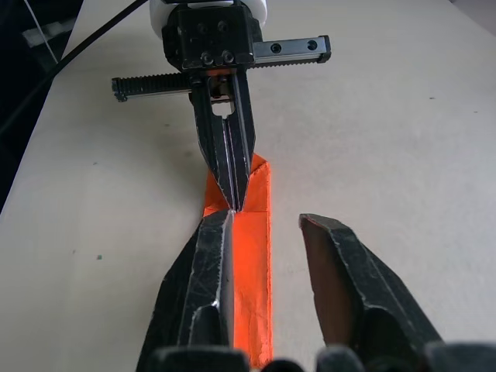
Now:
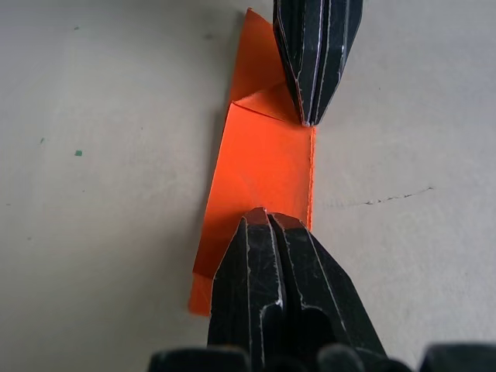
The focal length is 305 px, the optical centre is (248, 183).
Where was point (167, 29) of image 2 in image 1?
[159, 155]
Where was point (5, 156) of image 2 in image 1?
[49, 266]
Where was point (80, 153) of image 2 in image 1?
[100, 258]
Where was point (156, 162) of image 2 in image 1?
[154, 258]
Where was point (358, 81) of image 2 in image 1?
[301, 175]
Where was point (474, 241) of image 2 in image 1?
hidden
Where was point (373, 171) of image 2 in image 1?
hidden
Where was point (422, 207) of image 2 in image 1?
hidden
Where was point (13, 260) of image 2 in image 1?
[55, 343]
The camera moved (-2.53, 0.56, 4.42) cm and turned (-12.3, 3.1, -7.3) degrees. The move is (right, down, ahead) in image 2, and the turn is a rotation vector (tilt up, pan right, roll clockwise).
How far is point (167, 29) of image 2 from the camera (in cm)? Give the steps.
Same point in image 1: (159, 155)
Lens distortion: small
With the camera's turn undone = (159, 155) rotated by (12.3, -3.1, 7.3) degrees = (145, 72)
Parallax in y = 72 - 29 = 43 px
Pixels from centre = 72 - 183 = -111 px
Depth = (focal length * move down - pixels from centre * move ahead) / parallax = (305 * 0.56 - (-111) * 4.42) / 43 = (170.8 - (-490.62)) / 43 = 661.42 / 43 = 15.4 cm
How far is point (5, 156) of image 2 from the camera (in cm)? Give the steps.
Same point in image 1: (49, 266)
Lens distortion: too large to triangulate
Estimated depth: about 11.1 cm
